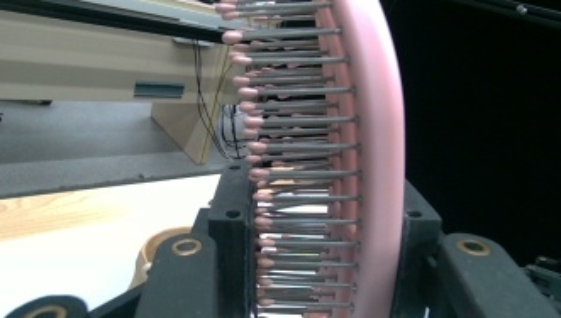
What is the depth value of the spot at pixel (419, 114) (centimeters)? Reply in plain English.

Measured from the camera, the spot at pixel (419, 114) is 134.0 centimeters away.

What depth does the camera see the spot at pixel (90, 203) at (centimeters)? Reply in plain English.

The spot at pixel (90, 203) appears at a camera distance of 43.7 centimeters.

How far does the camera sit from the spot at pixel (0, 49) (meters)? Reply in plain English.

The spot at pixel (0, 49) appears at a camera distance of 1.107 meters.

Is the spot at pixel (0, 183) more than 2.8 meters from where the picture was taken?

no

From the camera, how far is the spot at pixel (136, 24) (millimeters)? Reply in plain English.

From the lens, the spot at pixel (136, 24) is about 1004 millimeters away.

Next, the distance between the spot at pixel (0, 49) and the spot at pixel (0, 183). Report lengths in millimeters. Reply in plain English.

The direct distance between the spot at pixel (0, 49) and the spot at pixel (0, 183) works out to 484 millimeters.

